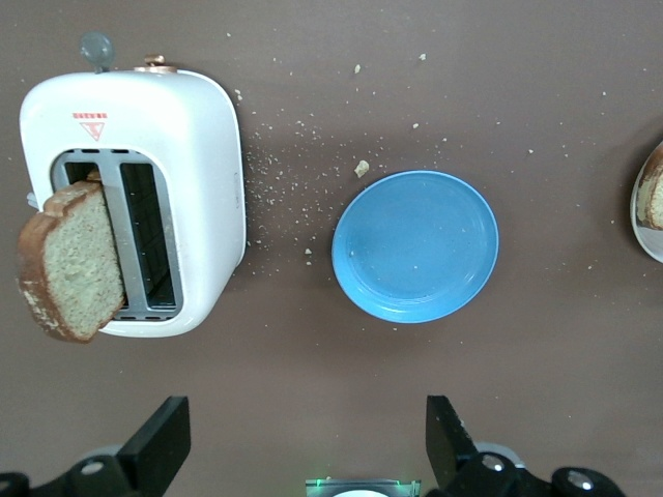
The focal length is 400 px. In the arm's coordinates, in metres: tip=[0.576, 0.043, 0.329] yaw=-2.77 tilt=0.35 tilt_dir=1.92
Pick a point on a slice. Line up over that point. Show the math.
Slice: pixel (69, 276)
Where the gripper would land: (327, 183)
Offset right in the picture ≈ -0.177 m
Offset up in the picture ≈ -0.004 m
Picture right, in the arm's axes = (cos(yaw), sin(yaw)) = (cos(-2.77), sin(-2.77)) = (-0.932, -0.363)
Picture up, in the arm's axes = (-sin(yaw), cos(yaw)) = (0.363, -0.932)
Move = offset right × picture right + offset up × picture up = -0.177 × (-0.932, -0.363) + (-0.004) × (0.363, -0.932) = (0.164, 0.068) m
Goal = tip + move = (0.576, 0.043) + (0.164, 0.068) = (0.740, 0.111) m
Distance to move = √(0.164² + 0.068²) = 0.178 m
Lined up before the move (within 0.02 m)? 0.178 ≥ 0.02, so no
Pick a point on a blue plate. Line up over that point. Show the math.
Blue plate: pixel (415, 243)
Where the gripper would land: (327, 183)
Offset right in the picture ≈ 0.107 m
Offset up in the picture ≈ -0.076 m
Picture right, in the arm's axes = (cos(yaw), sin(yaw)) = (cos(-2.77), sin(-2.77)) = (-0.932, -0.363)
Picture up, in the arm's axes = (-sin(yaw), cos(yaw)) = (0.363, -0.932)
Move = offset right × picture right + offset up × picture up = 0.107 × (-0.932, -0.363) + (-0.076) × (0.363, -0.932) = (-0.127, 0.032) m
Goal = tip + move = (0.576, 0.043) + (-0.127, 0.032) = (0.449, 0.075) m
Distance to move = √((-0.127)² + 0.032²) = 0.131 m
Lined up before the move (within 0.02 m)? 0.131 ≥ 0.02, so no
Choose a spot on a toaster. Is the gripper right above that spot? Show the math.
Toaster: pixel (152, 128)
Where the gripper would land: (327, 183)
Offset right in the picture ≈ -0.120 m
Offset up in the picture ≈ 0.088 m
Picture right, in the arm's axes = (cos(yaw), sin(yaw)) = (cos(-2.77), sin(-2.77)) = (-0.932, -0.363)
Picture up, in the arm's axes = (-sin(yaw), cos(yaw)) = (0.363, -0.932)
Move = offset right × picture right + offset up × picture up = -0.120 × (-0.932, -0.363) + 0.088 × (0.363, -0.932) = (0.144, -0.038) m
Goal = tip + move = (0.576, 0.043) + (0.144, -0.038) = (0.720, 0.005) m
Distance to move = √(0.144² + (-0.038)²) = 0.149 m
Lined up (within 0.02 m)? 0.149 ≥ 0.02, so no
